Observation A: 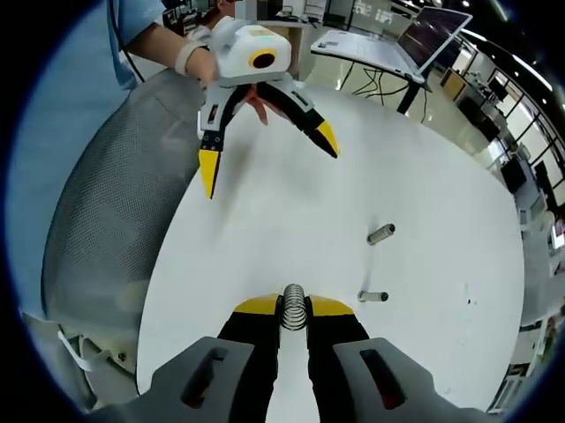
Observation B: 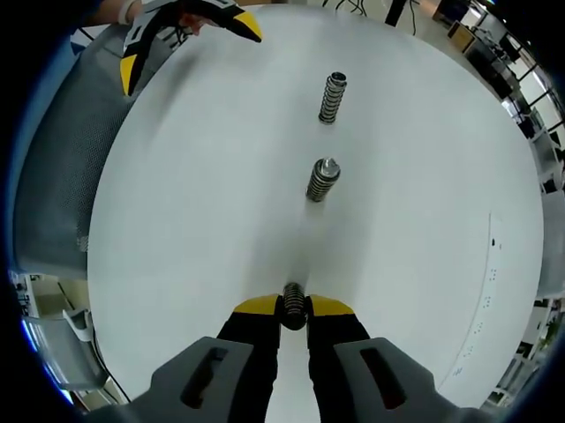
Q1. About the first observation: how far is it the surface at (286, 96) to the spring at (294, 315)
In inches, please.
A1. Somewhere around 8.8 inches.

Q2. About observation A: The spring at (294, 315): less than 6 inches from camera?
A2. yes

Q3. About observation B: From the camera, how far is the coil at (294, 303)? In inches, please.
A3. Maybe 4.3 inches.

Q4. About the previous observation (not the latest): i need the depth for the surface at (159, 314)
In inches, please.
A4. The camera is 7.5 inches from the surface at (159, 314).

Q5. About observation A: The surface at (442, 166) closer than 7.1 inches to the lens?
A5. no

